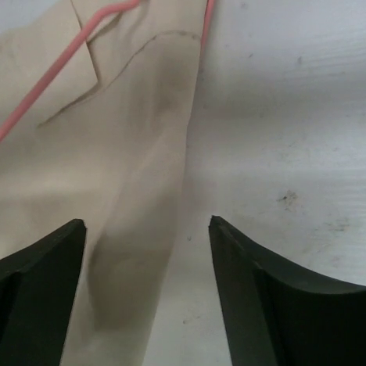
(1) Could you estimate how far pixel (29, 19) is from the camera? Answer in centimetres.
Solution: Estimated at 25.7 centimeters.
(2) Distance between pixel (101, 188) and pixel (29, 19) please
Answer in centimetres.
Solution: Just about 16.9 centimeters.
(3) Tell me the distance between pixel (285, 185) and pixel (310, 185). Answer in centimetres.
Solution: roughly 1.3 centimeters
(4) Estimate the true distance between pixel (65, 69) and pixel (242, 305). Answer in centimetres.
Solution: 18.8 centimeters
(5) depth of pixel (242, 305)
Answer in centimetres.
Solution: I'd estimate 9.4 centimeters.
